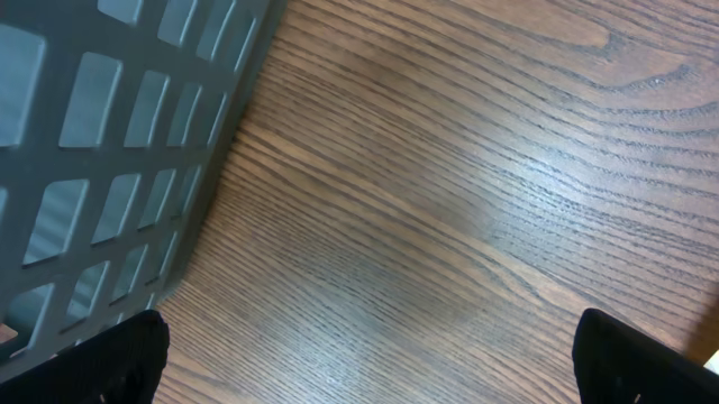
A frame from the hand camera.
Estimate how much forward motion is left before the fingertips draw even with the grey basket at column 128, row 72.
[A] 1.1 inches
[B] 2.3 inches

[B] 2.3 inches

gripper has to go left to reach the grey basket?
[A] No
[B] Yes

[B] Yes

In the wrist cam view, is the grey basket up or down from where the gripper points, and by how much?
[A] 2.3 inches down
[B] 2.3 inches up

[B] 2.3 inches up

